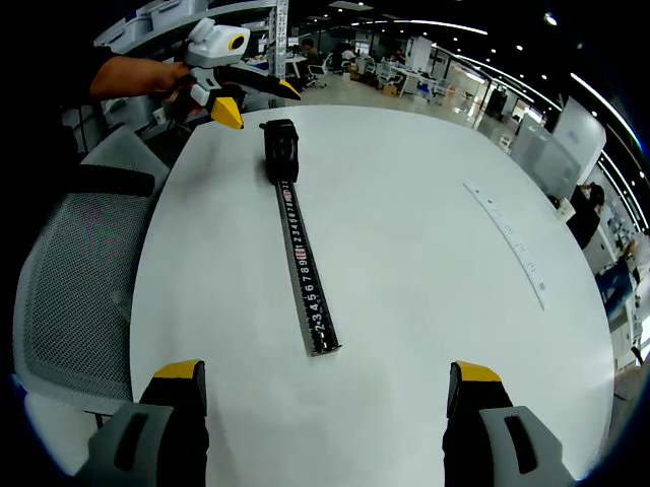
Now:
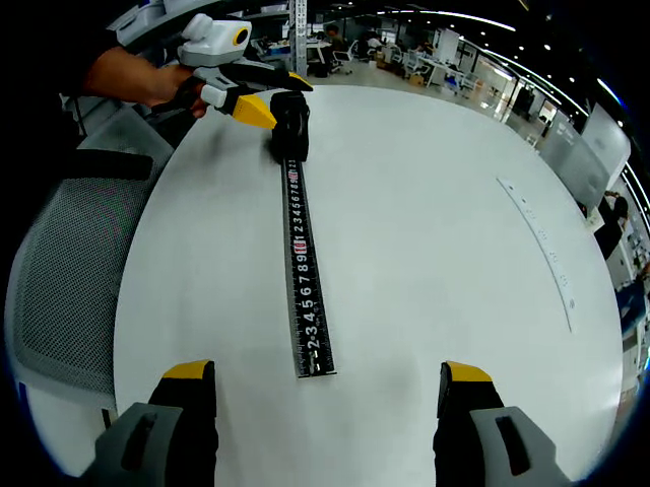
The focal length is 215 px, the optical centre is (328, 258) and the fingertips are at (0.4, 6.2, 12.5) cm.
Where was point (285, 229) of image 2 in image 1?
[287, 242]
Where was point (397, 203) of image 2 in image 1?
[377, 214]
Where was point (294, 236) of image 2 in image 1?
[295, 246]
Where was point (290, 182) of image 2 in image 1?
[286, 200]
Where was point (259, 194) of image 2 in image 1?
[256, 209]
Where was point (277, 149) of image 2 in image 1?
[272, 173]
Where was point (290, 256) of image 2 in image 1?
[294, 262]
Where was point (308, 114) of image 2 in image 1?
[297, 139]
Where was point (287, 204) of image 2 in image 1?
[286, 220]
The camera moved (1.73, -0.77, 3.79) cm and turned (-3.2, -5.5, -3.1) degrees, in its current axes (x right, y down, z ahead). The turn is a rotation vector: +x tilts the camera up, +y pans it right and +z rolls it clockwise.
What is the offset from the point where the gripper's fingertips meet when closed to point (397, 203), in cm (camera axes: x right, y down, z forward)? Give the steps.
Same point in image 1: (377, 214)
Lens distortion: small
Corrected for the turn = (377, 214) rotated by (3.2, 5.5, 3.1) degrees = (403, 203)
Parallax in x = 403 - 397 = 6 px, too small to triangulate
Estimated depth: about 22.9 cm
Right of the camera: about 7.8 cm
Down from the camera: about -6.2 cm
Offset = (right, down, depth) - fingertips = (7.8, -6.2, 22.9) - (0.4, 6.2, 12.5) = (7.4, -12.4, 10.4) cm
Between the fingers? no
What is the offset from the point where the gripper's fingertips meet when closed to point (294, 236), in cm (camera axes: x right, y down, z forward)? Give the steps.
Same point in image 1: (295, 246)
Lens distortion: small
Corrected for the turn = (295, 246) rotated by (3.2, 5.5, 3.1) degrees = (317, 233)
Parallax in x = 317 - 294 = 23 px
Pixels from centre = 317 - 328 = -11 px
Depth = (focal length * move right - pixels from centre * move ahead) / parallax = (215 * 1.73 - (-11) * 3.79) / 23 = (371.95 - (-41.69)) / 23 = 413.64 / 23 = 18.0 cm
Right of the camera = (x - centre x) * depth / focal length = (294 - 328) * 18.0 / 215 = -2.8 cm
Down from the camera = (y - centre y) * depth / focal length = (236 - 258) * 18.0 / 215 = -1.8 cm
Offset = (right, down, depth) - fingertips = (-2.8, -1.8, 18.0) - (0.4, 6.2, 12.5) = (-3.2, -8.0, 5.5) cm
Between the fingers? no
